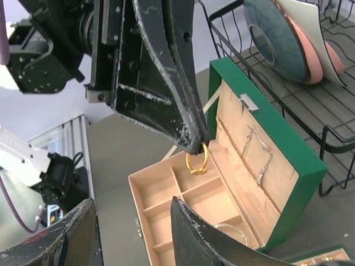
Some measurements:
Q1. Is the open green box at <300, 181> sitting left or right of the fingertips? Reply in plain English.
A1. From the hand's current position, the open green box at <300, 181> is to the right.

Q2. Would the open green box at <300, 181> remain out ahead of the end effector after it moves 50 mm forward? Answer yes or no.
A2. Yes.

